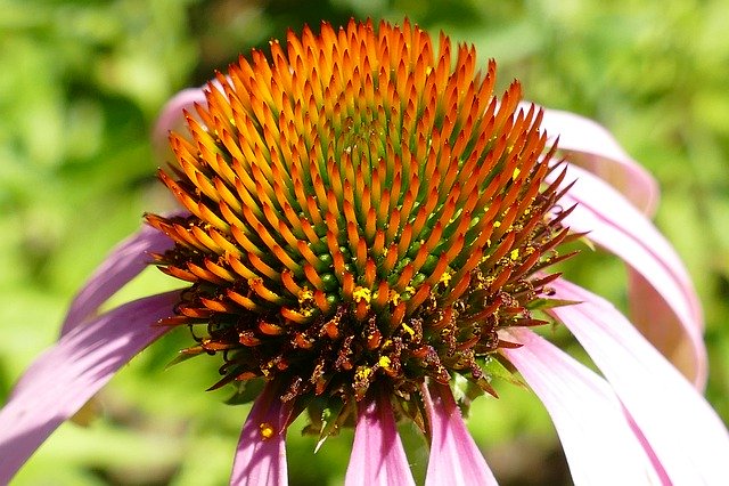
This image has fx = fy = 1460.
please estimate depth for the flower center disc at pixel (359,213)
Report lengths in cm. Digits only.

11.8

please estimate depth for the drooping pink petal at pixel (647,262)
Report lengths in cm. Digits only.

12.8

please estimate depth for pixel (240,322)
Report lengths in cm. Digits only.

11.5

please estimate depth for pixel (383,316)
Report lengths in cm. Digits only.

11.4

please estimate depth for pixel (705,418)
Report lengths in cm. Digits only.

11.9

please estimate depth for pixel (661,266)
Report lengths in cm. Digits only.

12.9

